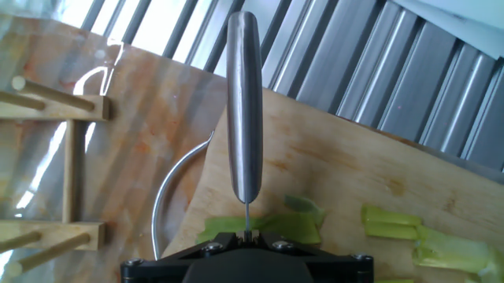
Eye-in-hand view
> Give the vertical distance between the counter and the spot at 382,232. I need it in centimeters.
2.7 centimetres.
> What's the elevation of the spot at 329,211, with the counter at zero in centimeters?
2.0 centimetres.
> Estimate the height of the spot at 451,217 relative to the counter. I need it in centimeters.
1.9 centimetres.
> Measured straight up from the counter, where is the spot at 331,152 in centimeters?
2.0 centimetres.
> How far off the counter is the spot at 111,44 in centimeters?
0.0 centimetres.
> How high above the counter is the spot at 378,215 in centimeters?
2.5 centimetres.
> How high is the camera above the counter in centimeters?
32.0 centimetres.
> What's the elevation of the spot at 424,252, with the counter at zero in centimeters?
3.1 centimetres.
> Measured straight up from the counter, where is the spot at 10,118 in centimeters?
0.0 centimetres.
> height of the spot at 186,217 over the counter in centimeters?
1.7 centimetres.
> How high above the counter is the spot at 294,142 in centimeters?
2.0 centimetres.
